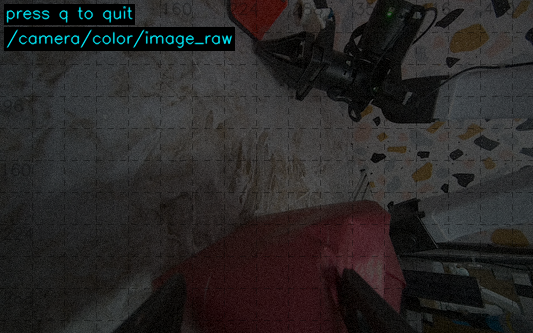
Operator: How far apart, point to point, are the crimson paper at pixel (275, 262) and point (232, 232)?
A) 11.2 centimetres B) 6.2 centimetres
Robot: A)
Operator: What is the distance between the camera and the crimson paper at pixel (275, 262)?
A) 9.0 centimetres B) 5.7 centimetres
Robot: A)
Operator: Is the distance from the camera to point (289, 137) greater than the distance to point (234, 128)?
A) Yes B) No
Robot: A)
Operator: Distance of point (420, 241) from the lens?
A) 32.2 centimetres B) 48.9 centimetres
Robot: A)
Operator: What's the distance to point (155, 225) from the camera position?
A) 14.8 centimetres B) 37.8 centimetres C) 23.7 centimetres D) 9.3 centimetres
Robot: A)
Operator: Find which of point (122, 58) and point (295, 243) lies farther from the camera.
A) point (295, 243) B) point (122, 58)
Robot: B)
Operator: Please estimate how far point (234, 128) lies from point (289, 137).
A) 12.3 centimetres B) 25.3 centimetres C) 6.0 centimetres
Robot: A)
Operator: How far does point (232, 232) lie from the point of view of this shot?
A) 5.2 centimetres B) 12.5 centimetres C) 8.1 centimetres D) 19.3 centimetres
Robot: D)
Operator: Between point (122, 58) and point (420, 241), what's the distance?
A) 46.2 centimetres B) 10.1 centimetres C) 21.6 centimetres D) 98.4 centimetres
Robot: A)
